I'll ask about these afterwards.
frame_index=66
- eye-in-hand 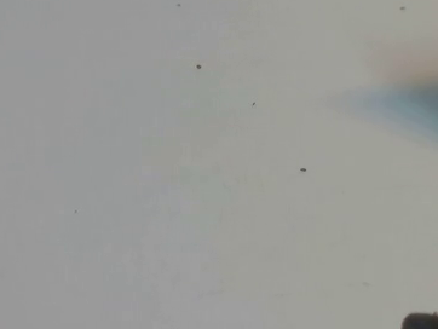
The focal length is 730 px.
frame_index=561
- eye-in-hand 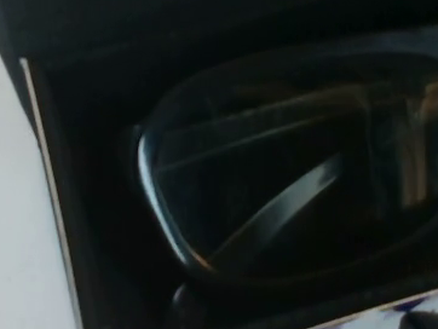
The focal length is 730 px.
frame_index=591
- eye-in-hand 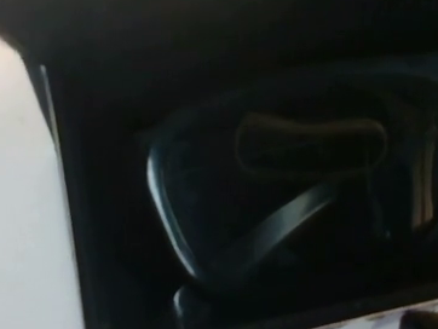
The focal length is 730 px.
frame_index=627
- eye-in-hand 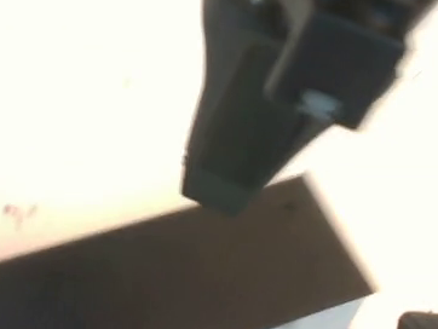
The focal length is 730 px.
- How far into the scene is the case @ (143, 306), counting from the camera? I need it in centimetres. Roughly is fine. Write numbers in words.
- twenty-eight centimetres
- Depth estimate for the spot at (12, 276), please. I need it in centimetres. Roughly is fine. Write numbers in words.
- twenty-eight centimetres
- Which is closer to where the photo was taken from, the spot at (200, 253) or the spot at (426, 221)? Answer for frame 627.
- the spot at (200, 253)
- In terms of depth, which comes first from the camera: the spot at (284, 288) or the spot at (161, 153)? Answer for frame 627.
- the spot at (284, 288)
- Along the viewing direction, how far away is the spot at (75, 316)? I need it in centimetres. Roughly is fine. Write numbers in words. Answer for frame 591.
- sixteen centimetres
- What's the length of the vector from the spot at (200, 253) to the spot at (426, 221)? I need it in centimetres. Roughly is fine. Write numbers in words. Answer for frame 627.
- twelve centimetres
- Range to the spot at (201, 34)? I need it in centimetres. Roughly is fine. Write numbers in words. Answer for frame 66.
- fifty centimetres
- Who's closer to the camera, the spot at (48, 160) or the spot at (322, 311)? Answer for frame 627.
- the spot at (322, 311)
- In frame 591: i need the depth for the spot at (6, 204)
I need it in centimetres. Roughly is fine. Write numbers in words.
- seventeen centimetres
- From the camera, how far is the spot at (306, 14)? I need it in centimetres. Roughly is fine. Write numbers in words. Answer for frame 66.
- fifty-one centimetres
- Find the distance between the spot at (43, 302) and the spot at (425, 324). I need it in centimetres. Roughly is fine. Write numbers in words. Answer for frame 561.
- eight centimetres
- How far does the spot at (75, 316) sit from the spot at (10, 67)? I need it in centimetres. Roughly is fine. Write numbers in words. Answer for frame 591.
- seven centimetres
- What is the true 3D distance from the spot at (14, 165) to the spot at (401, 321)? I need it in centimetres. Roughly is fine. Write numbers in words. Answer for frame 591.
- eleven centimetres
